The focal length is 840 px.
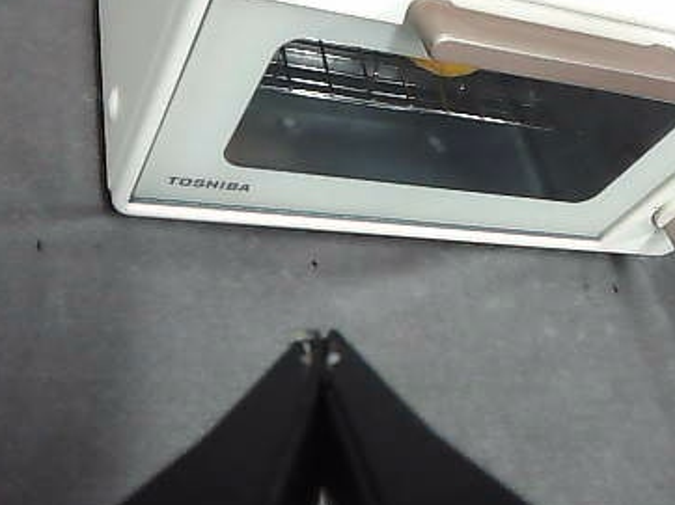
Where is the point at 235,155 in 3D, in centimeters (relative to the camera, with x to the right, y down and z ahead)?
(-4.8, -4.6, 39.5)

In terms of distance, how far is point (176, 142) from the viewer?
0.370 meters

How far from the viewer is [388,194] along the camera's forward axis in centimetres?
44.0

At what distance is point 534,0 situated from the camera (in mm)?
324

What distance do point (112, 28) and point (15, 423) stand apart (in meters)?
0.196

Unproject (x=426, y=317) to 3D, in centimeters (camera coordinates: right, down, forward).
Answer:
(5.0, 3.7, 48.2)

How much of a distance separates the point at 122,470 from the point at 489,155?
0.889 ft

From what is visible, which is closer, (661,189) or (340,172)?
(340,172)

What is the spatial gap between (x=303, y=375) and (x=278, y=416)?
0.012m

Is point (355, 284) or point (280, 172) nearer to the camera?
point (280, 172)

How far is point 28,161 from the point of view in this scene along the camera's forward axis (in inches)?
16.78

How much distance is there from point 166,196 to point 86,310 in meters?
0.065

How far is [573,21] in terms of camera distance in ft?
1.102

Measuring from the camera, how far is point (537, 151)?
529mm

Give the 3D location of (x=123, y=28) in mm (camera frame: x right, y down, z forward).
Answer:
(-101, -106, 394)

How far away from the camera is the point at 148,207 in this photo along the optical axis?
1.332 ft

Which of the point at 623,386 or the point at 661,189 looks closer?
the point at 661,189

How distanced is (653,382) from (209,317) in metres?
0.280

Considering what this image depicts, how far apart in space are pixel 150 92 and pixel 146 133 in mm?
24

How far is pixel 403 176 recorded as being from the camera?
440 millimetres

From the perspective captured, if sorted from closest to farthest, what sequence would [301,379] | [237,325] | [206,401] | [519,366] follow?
1. [301,379]
2. [206,401]
3. [237,325]
4. [519,366]

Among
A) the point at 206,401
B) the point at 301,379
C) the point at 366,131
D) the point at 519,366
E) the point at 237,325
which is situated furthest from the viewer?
the point at 519,366

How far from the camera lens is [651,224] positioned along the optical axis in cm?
51.2
